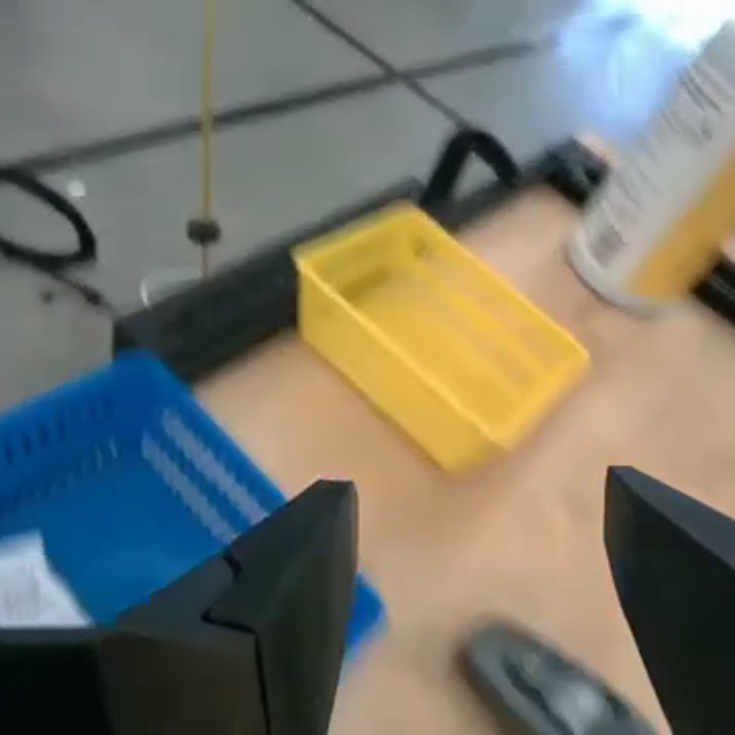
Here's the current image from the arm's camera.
Q1. For the yellow bin @ (454,354) to reach the blue bin @ (105,468), which vertical direction in the image does it need to move?
A1. down

Q2. Would a robot that picked up the yellow bin @ (454,354) and carried it to the blue bin @ (105,468) need to move it farther from the camera or closer to the camera?
A2. closer

Q3. Quick check: is the yellow bin @ (454,354) narrow enough for fingers that open to 10 inches? Reply YES or NO.
A3. YES

Q4. In this wrist-camera shot, is the blue bin @ (105,468) to the right or the left of the yellow bin @ (454,354)?
A4. left

